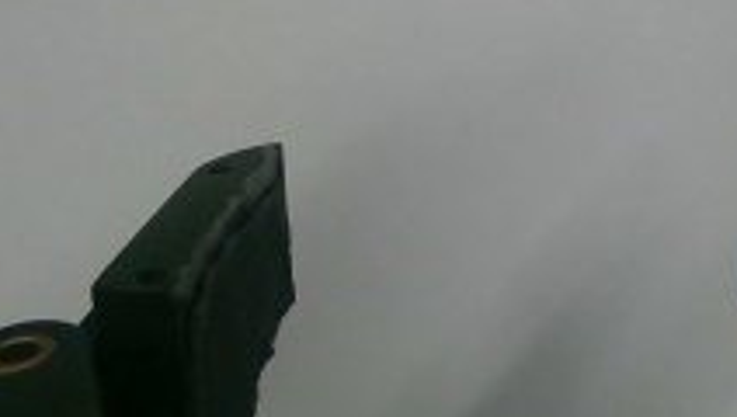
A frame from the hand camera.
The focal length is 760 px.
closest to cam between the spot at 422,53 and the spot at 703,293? The spot at 703,293
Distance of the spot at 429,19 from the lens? 20.6 centimetres
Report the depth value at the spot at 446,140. 18.8 centimetres
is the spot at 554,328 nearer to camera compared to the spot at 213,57 Yes
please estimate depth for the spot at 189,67 20.4 centimetres
